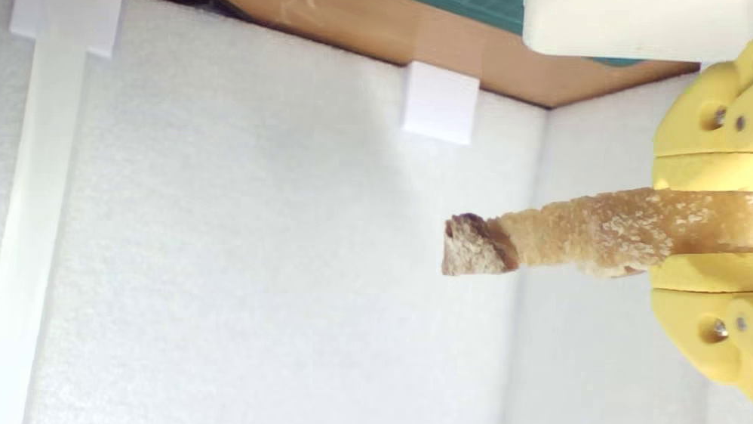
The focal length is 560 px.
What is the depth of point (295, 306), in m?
0.51
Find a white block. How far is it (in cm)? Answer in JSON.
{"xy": [442, 89], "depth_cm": 54.7}
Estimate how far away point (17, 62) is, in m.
0.43
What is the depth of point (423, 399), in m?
0.56
